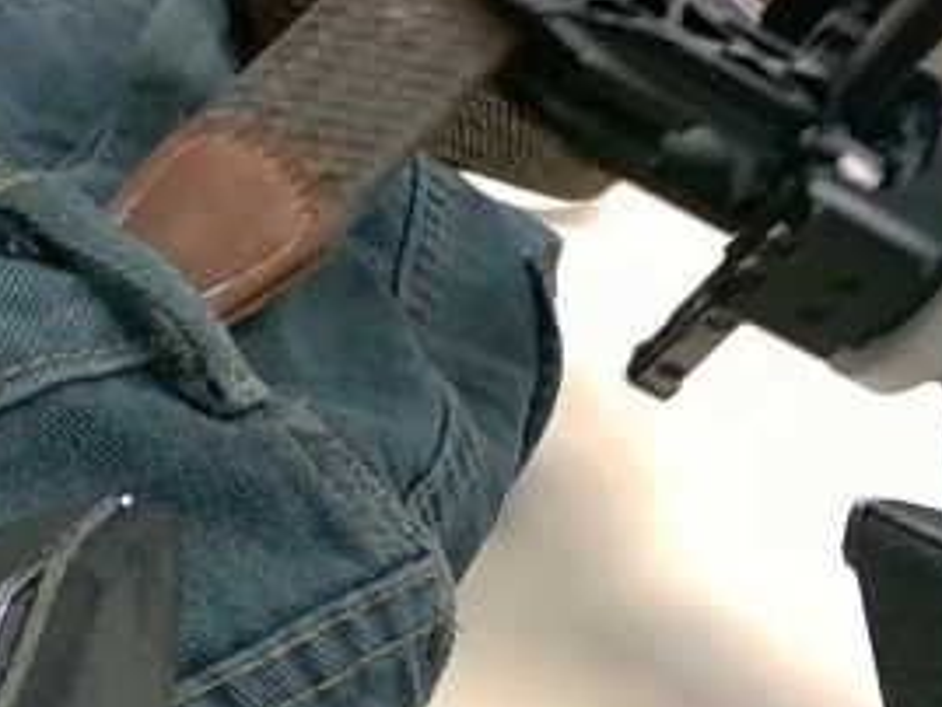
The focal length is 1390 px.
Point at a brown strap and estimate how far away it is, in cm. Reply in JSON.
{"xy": [257, 187], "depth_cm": 21.3}
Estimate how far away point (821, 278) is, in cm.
25.4
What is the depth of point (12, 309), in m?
0.180
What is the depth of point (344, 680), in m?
0.184
